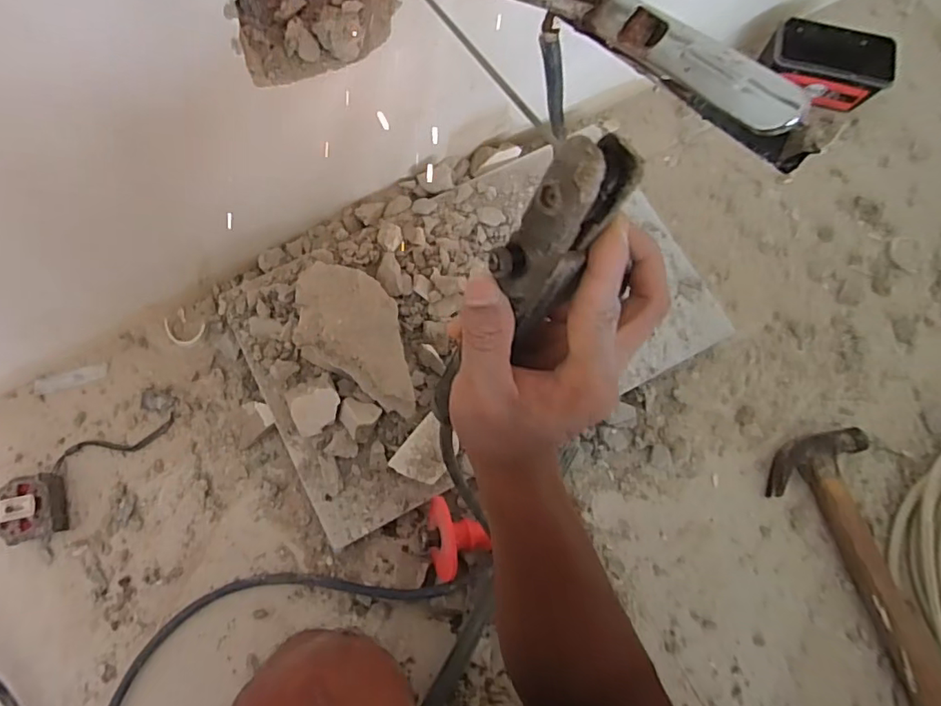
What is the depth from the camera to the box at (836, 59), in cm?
71.7
